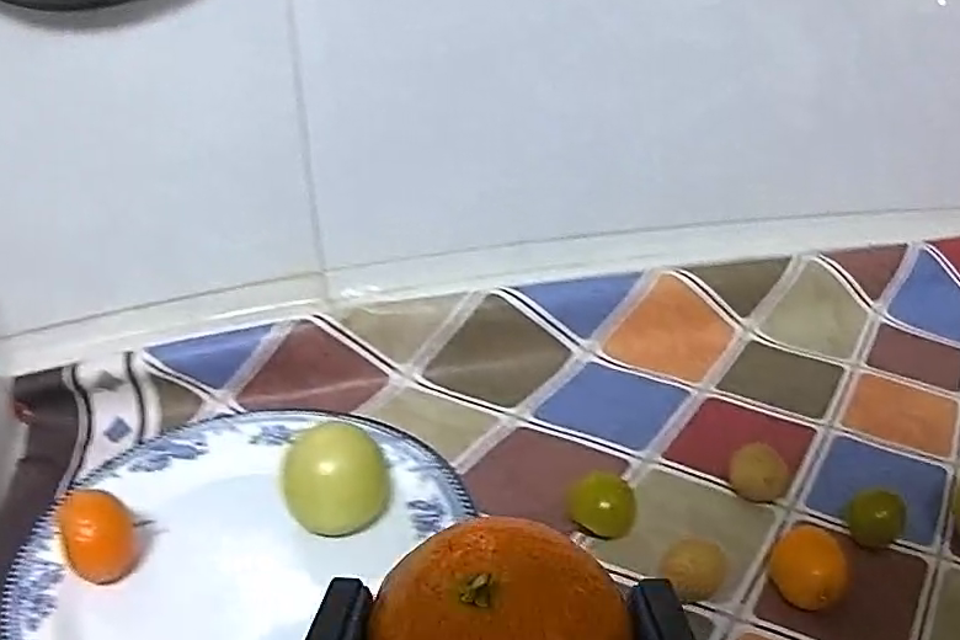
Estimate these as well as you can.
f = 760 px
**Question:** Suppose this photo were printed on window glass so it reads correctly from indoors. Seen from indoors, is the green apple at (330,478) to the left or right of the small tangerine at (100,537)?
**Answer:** right

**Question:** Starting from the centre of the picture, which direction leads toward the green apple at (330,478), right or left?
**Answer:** left

